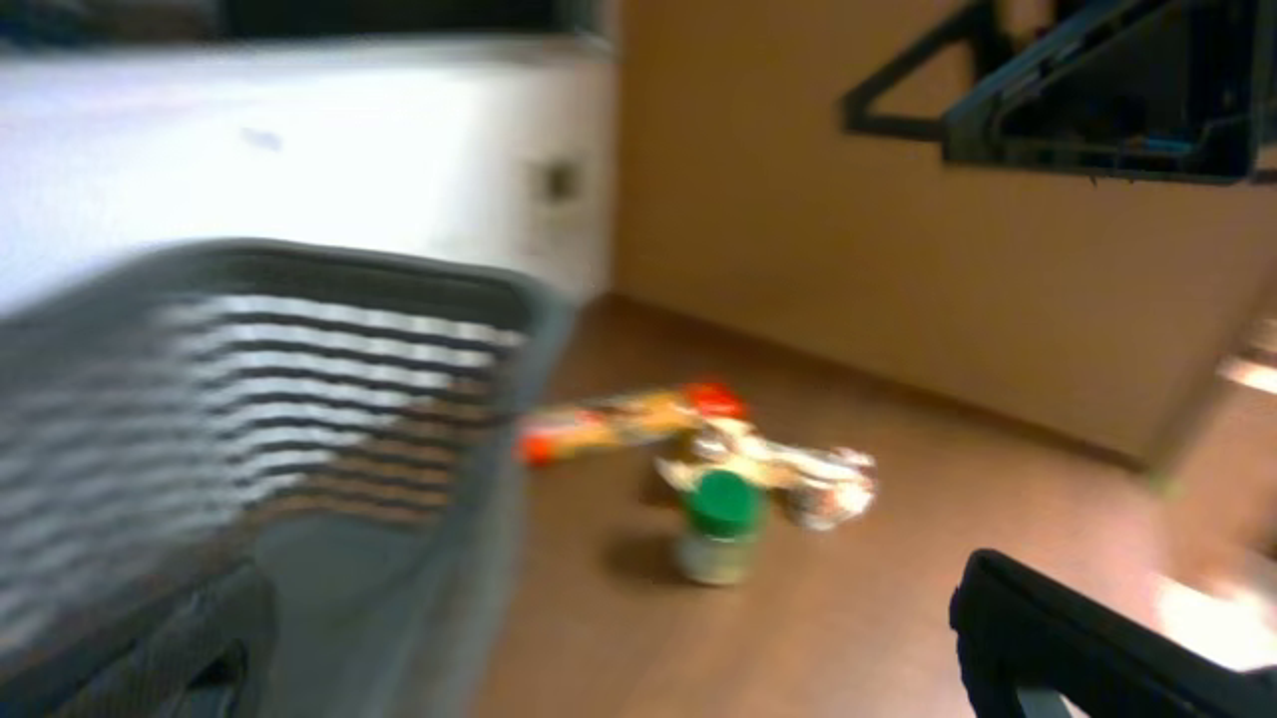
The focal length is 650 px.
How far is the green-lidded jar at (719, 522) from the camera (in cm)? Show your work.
True size ≈ 10.1 cm
Opposite edges: (706, 584), (731, 473)
Size in pixels = √((731 − 706)² + (584 − 473)²) = 114 px
Distance from the camera = focal length × true size ÷ size in pixels = 650 × 10.1 ÷ 114 = 57.6 cm
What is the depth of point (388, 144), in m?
0.640
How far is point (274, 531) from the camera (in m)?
0.557
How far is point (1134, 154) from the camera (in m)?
0.177
